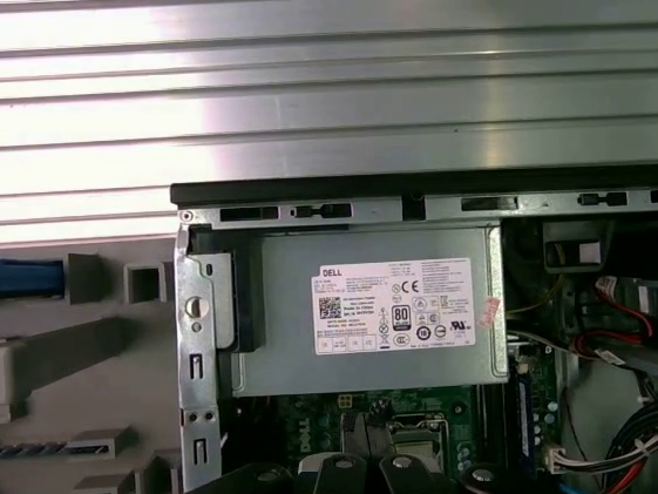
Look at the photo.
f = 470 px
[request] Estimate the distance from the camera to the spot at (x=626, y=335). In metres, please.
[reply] Approx. 0.308 meters
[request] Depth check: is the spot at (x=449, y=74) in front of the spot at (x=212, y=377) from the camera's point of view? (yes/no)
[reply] No
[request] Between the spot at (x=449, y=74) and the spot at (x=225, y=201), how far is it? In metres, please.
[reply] Approx. 0.260 meters
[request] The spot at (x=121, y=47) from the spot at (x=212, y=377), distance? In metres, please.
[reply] Approx. 0.308 meters
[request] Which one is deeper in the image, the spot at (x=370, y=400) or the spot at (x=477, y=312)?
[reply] The spot at (x=370, y=400)
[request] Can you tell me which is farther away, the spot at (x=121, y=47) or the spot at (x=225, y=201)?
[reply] The spot at (x=121, y=47)
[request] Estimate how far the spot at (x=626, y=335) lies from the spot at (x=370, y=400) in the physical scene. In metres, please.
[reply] Approx. 0.186 meters
